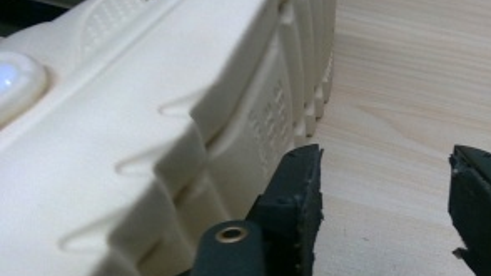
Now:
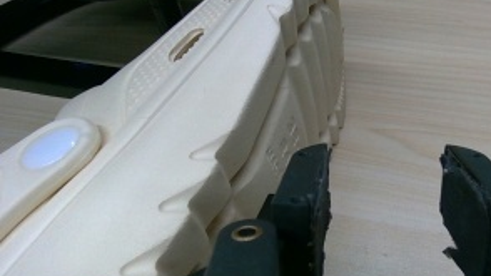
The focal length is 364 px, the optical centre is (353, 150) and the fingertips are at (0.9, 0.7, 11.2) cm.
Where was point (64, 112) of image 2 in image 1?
[3, 46]
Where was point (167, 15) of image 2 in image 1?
out of view
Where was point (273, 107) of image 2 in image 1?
[259, 67]
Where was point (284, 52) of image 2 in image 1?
[277, 5]
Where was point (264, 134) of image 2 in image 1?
[248, 96]
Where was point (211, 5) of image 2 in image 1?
out of view
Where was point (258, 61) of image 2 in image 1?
[247, 7]
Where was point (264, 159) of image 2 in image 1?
[246, 125]
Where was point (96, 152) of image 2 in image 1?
[39, 96]
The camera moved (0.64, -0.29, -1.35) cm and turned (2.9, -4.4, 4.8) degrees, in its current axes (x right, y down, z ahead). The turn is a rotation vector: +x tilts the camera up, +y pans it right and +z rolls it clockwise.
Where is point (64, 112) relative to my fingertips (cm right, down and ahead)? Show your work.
Same point in image 1: (3, 46)
Lens distortion: small
Corrected for the turn = (3, 46) rotated by (-2.9, 4.4, -4.8) degrees = (50, 98)
Disparity in x = 50 - 64 = -14 px
Pixels from centre = 50 - 353 = -303 px
Depth = (focal length * move right - pixels from centre * move ahead) / disparity = (364 * 0.64 - (-303) * (-1.35)) / (-14) = (232.96 - 409.05) / (-14) = -176.09 / (-14) = 12.6 cm
Right of the camera = (x - centre x) * depth / focal length = (64 - 353) * 12.6 / 364 = -10.0 cm
Down from the camera = (y - centre y) * depth / focal length = (112 - 150) * 12.6 / 364 = -1.3 cm
From the fingertips = (right, down, depth) - fingertips = (-10.0, -1.3, 12.6) - (0.9, 0.7, 11.2) = (-10.9, -2.0, 1.4) cm
Is that point where the fingertips would close? no
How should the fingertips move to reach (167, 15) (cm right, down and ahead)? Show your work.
Same point in image 1: out of view, so can't triangulate
Depth by eye ~ 20.5 cm
Right of the camera = (x - centre x) * depth / focal length = (167 - 353) * 20.5 / 364 = -10.5 cm
Down from the camera = (y - centre y) * depth / focal length = (15 - 150) * 20.5 / 364 = -7.6 cm
From the fingertips = (right, down, depth) - fingertips = (-10.5, -7.6, 20.5) - (0.9, 0.7, 11.2) = (-11.4, -8.3, 9.3) cm
Is that point where the fingertips would close? no
